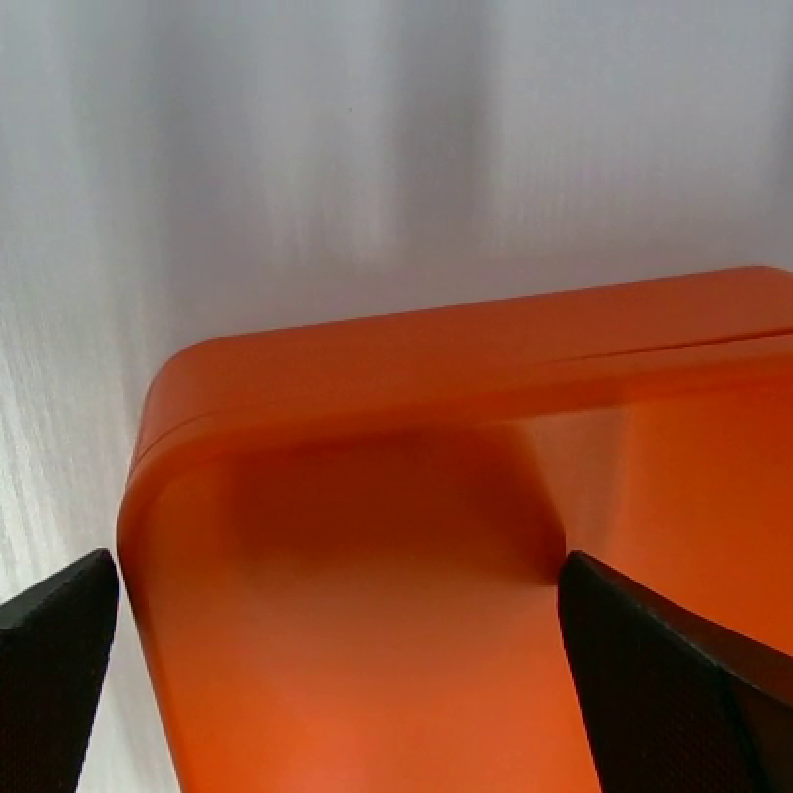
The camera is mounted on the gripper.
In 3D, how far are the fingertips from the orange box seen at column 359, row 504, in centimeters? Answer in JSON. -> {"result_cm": 2.1}
